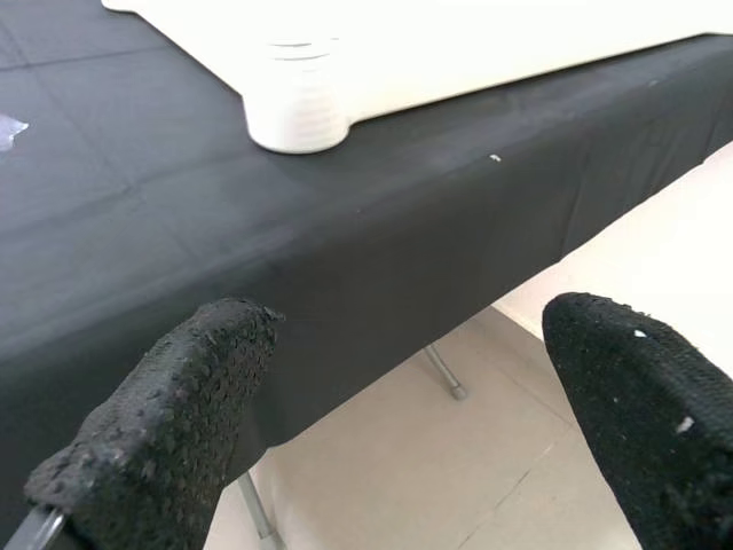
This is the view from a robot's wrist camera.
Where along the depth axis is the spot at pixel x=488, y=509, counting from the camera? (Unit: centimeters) That's 79cm.
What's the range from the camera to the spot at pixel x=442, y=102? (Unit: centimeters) I'd estimate 28cm.
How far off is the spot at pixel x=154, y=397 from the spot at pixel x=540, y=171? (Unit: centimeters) ~24cm
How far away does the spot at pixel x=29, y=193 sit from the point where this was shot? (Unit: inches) Depth: 7in.
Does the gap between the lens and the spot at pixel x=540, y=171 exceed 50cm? no
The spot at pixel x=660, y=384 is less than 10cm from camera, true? yes
